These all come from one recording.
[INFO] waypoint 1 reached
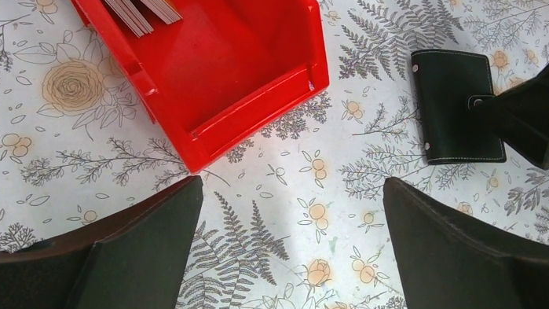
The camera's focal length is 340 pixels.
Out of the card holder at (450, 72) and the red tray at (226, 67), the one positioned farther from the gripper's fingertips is the card holder.
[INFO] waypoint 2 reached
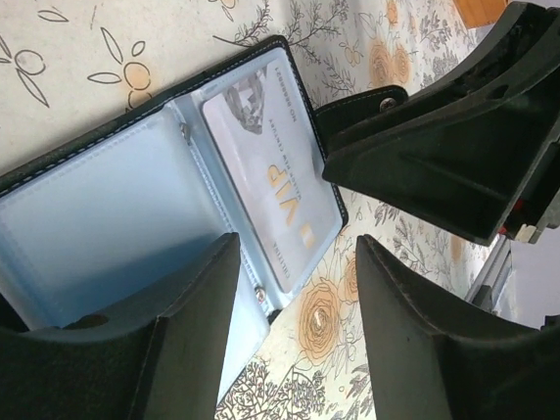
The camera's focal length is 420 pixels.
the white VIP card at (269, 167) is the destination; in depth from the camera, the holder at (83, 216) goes farther
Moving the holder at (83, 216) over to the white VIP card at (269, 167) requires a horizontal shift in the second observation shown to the right.
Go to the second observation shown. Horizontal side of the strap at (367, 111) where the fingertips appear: left
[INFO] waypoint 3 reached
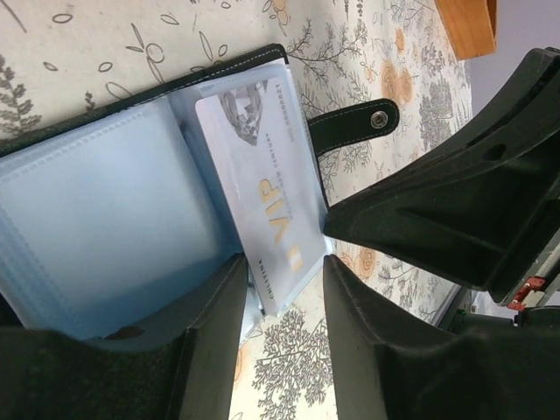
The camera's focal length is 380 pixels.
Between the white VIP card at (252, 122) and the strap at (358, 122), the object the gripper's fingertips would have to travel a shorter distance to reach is the white VIP card.
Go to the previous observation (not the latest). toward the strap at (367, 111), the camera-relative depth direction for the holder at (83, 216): farther
